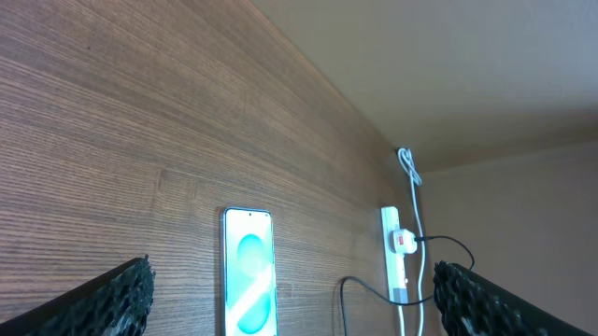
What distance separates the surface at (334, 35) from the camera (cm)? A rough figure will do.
49 cm
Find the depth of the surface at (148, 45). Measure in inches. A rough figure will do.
11 in
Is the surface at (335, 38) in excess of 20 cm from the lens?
yep
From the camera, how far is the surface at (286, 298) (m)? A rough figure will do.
0.35 m
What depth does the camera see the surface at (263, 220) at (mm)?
335 mm
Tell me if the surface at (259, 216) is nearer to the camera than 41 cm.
yep
